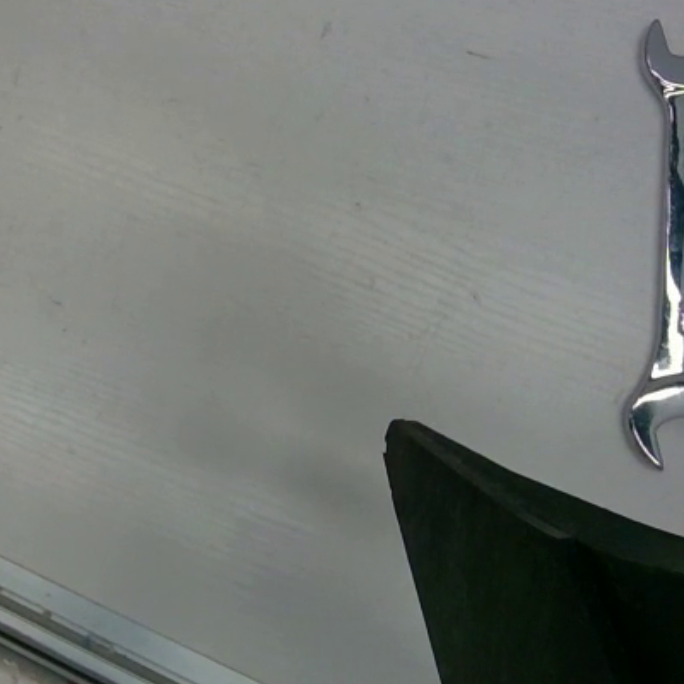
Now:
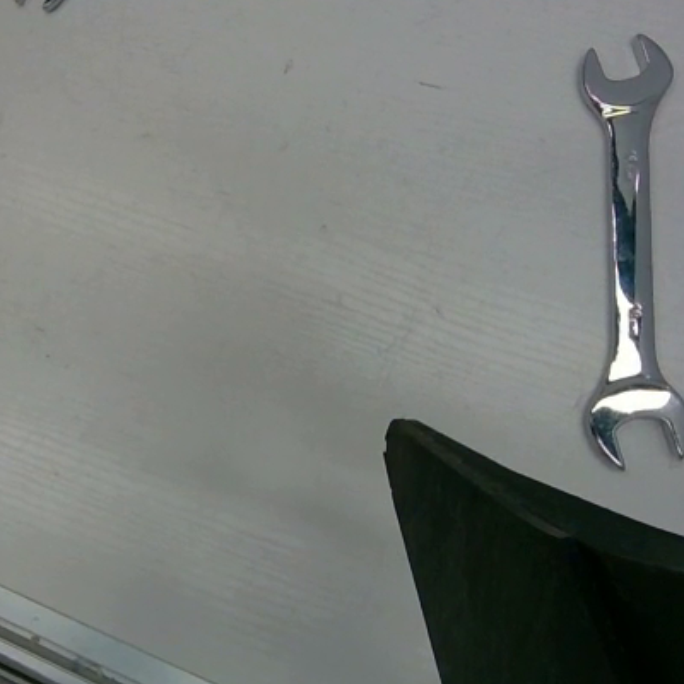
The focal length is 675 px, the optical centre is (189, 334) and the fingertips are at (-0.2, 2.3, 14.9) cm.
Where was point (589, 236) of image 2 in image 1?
[639, 224]
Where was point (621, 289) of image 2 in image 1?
[673, 282]
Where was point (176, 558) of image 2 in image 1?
[190, 539]
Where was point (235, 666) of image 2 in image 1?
[247, 648]
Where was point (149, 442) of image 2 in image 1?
[167, 422]
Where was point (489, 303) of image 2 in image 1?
[530, 291]
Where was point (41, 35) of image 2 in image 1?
out of view
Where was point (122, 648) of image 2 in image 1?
[132, 627]
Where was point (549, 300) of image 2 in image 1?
[594, 290]
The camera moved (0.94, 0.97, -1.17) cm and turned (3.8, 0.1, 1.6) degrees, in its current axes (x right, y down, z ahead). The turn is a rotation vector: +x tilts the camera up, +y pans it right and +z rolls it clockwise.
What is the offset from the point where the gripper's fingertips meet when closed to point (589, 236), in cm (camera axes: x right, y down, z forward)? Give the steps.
In image 1: (639, 224)
Lens distortion: small
Corrected for the turn = (639, 224) rotated by (-3.8, -0.1, -1.6) degrees = (631, 257)
Disparity in x = 631 − 589 = 42 px
Pixels from centre = 631 − 189 = 442 px
Depth = (focal length × move right − pixels from centre × move ahead) / disparity = (675 × 0.94 − 442 × (-1.17)) / 42 = (634.5 − (-517.14)) / 42 = 1151.64 / 42 = 27.4 cm
Right of the camera ≈ 16.4 cm
Down from the camera ≈ -4.0 cm
Offset = (right, down, depth) − fingertips = (16.4, -4.0, 27.4) − (-0.2, 2.3, 14.9) = (16.6, -6.3, 12.5) cm
Between the fingers? no
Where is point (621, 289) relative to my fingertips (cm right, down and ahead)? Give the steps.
In image 1: (673, 282)
Lens distortion: small
Corrected for the turn = (673, 282) rotated by (-3.8, -0.1, -1.6) degrees = (668, 314)
Disparity in x = 668 − 621 = 47 px
Pixels from centre = 668 − 189 = 479 px
Depth = (focal length × move right − pixels from centre × move ahead) / disparity = (675 × 0.94 − 479 × (-1.17)) / 47 = (634.5 − (-560.43)) / 47 = 1194.93 / 47 = 25.4 cm
Right of the camera ≈ 16.5 cm
Down from the camera ≈ -1.7 cm
Offset = (right, down, depth) − fingertips = (16.5, -1.7, 25.4) − (-0.2, 2.3, 14.9) = (16.7, -4.0, 10.5) cm
Between the fingers? no
